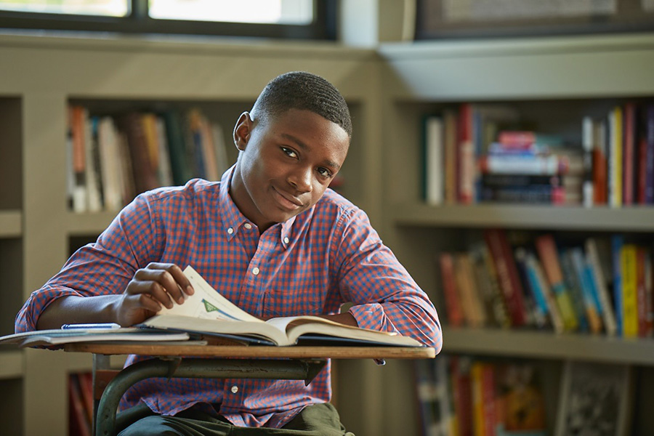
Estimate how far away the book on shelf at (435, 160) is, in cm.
516.6
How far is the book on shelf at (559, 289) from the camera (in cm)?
497.2
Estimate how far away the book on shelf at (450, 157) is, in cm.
514.8
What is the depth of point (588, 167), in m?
4.819
